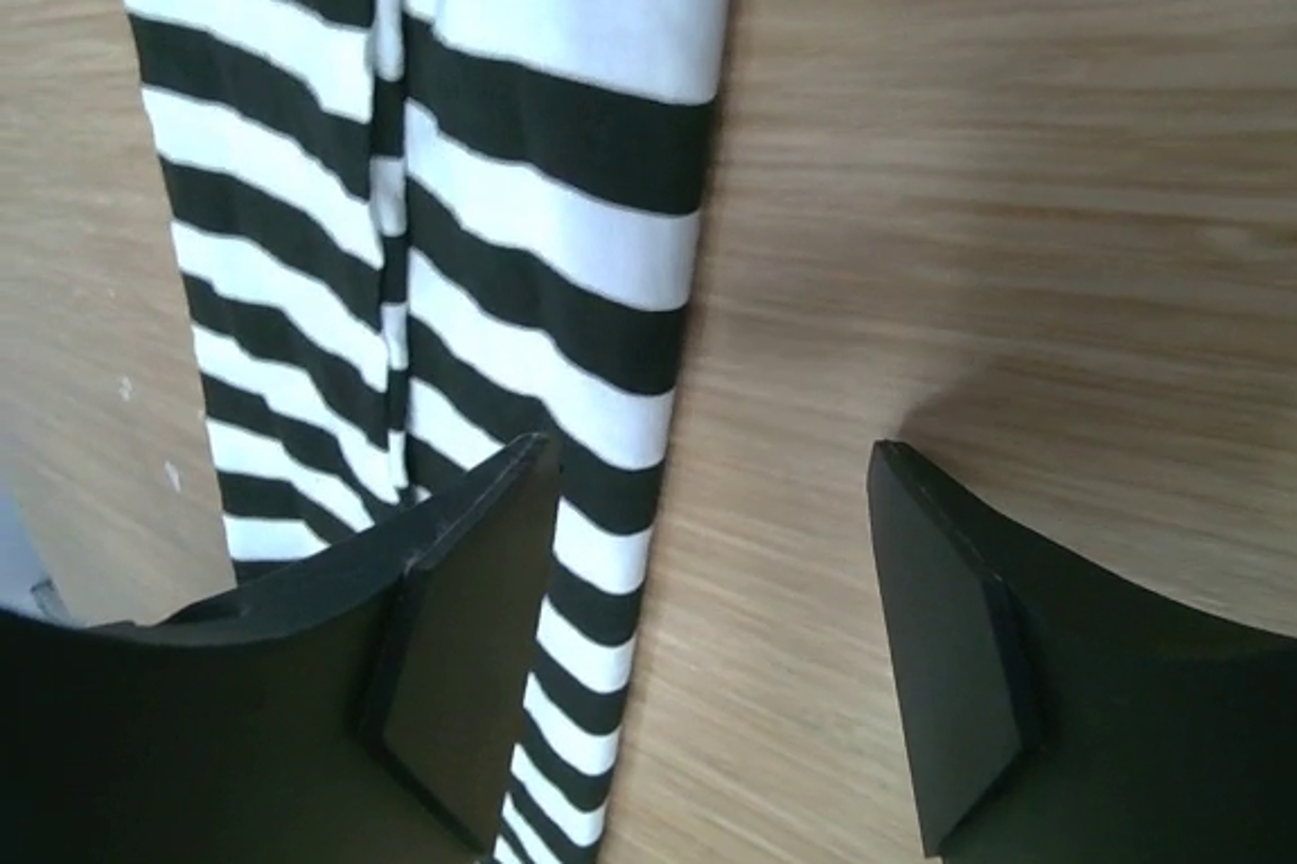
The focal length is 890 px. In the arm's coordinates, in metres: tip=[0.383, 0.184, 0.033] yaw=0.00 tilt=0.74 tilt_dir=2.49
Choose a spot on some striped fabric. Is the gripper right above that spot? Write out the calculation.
Striped fabric: pixel (429, 32)
Spot straight below the gripper: (769, 408)
Gap right in the image ≈ -0.074 m
Gap up in the image ≈ 0.061 m
Image right, in the arm's axes = (cos(yaw), sin(yaw)) = (cos(0.00), sin(0.00)) = (1.000, 0.000)
Image up, in the arm's axes = (-sin(yaw), cos(yaw)) = (0.000, 1.000)
Move = gap right * image right + gap up * image up = -0.074 * (1.000, 0.000) + 0.061 * (0.000, 1.000) = (-0.074, 0.061) m
Goal = tip + move = (0.383, 0.184) + (-0.074, 0.061) = (0.309, 0.245) m
Length of the move = sqrt((-0.074)^2 + 0.061^2) = 0.096 m
Lined up (within 0.02 m)? 0.096 >= 0.02, so no
